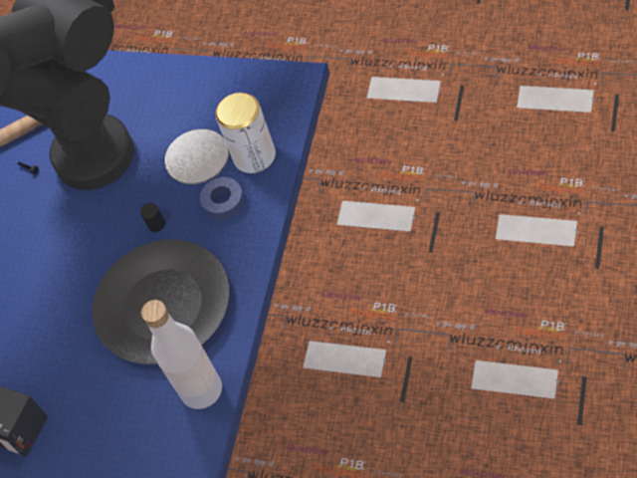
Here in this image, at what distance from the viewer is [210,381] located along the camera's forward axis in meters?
1.659

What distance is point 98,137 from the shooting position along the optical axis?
187.8 cm

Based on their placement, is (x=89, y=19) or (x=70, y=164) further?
(x=70, y=164)

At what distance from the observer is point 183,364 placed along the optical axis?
1.585 m

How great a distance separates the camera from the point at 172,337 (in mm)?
1552

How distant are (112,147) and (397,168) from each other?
109.2cm

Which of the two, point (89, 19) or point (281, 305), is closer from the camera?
point (89, 19)

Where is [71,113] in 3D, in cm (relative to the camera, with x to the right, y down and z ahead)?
(-35.5, -18.1, 177.5)

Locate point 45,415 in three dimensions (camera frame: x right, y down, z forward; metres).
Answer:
(-0.380, 0.246, 1.721)

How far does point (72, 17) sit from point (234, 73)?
36.8 cm

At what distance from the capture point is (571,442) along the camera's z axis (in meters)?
2.468

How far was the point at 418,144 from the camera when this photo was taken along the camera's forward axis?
290.9 cm

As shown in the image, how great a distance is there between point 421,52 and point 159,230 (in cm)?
136.5

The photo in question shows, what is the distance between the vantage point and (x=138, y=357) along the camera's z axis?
1.737 m

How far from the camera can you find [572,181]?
278.3 cm

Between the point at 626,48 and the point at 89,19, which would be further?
the point at 626,48

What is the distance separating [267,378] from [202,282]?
0.901 meters

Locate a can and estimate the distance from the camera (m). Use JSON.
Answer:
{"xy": [245, 132], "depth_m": 1.796}
